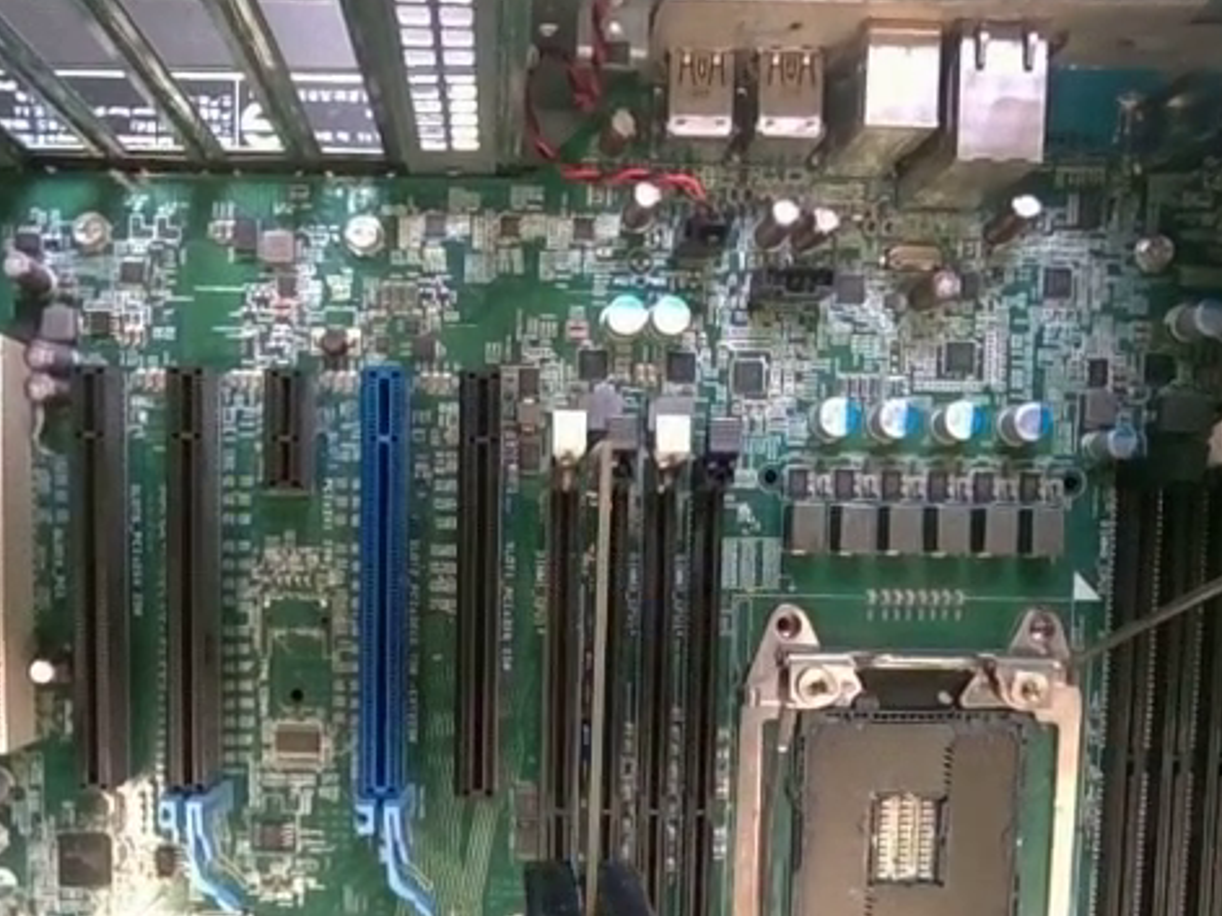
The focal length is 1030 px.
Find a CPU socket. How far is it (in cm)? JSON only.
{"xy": [909, 821], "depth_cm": 22.4}
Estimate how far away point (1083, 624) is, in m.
0.223
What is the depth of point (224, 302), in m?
0.215
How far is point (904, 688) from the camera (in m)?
0.222
